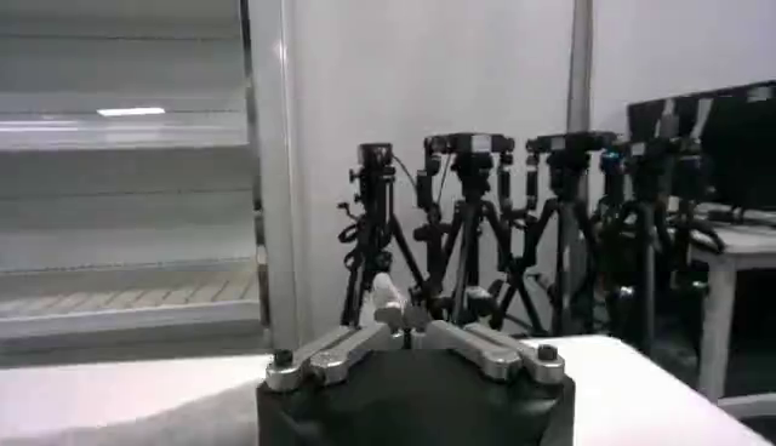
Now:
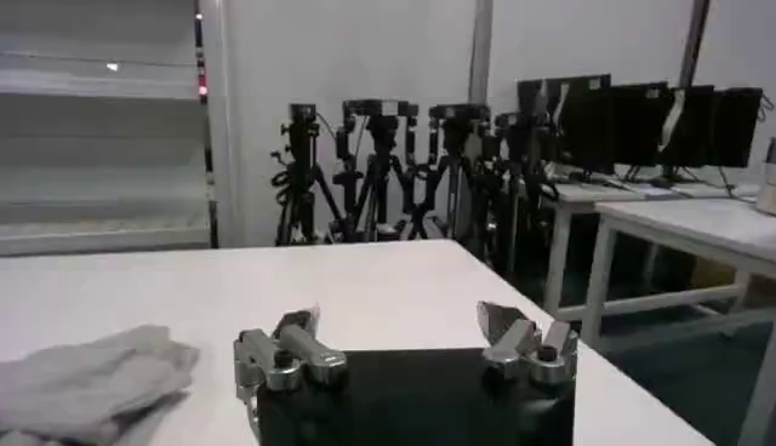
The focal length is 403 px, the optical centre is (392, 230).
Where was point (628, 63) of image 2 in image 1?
out of view
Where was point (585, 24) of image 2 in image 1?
[712, 29]
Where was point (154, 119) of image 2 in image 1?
[211, 171]
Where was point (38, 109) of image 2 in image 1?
[96, 167]
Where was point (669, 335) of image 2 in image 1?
out of view
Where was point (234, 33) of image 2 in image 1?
[299, 73]
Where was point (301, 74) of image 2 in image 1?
[371, 113]
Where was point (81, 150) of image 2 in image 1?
[136, 209]
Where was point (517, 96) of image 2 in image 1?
[627, 122]
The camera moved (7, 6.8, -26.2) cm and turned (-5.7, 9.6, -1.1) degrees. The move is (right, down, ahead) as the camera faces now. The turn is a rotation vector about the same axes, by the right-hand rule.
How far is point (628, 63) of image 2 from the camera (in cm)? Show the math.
In image 1: out of view, so can't triangulate
Depth: about 204.3 cm
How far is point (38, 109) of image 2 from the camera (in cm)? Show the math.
In image 1: (96, 167)
Lens distortion: small
Corrected for the turn = (96, 167) rotated by (5.7, -9.6, 1.1) degrees = (-31, 104)
Parallax in x = -31 - 38 = -69 px
Pixels from centre = -31 - 392 = -423 px
Depth = (focal length * move right - pixels from centre * move ahead) / parallax = (403 * 7 - (-423) * (-26.2)) / (-69) = (2821 - 11082.6) / (-69) = -8261.6 / (-69) = 119.7 cm
